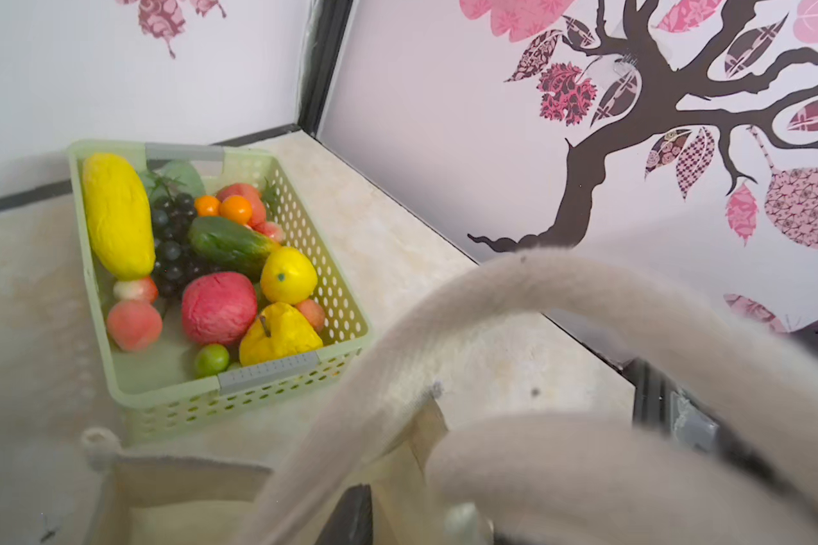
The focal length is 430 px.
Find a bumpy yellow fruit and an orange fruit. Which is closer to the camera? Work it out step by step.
Bumpy yellow fruit: pixel (117, 200), depth ≈ 38.9 cm
Orange fruit: pixel (237, 208), depth ≈ 48.3 cm
Comparison: 38.9 < 48.3
Closer to the camera: bumpy yellow fruit
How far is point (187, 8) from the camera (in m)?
0.548
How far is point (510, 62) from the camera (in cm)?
64.7
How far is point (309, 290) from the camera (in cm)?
42.6
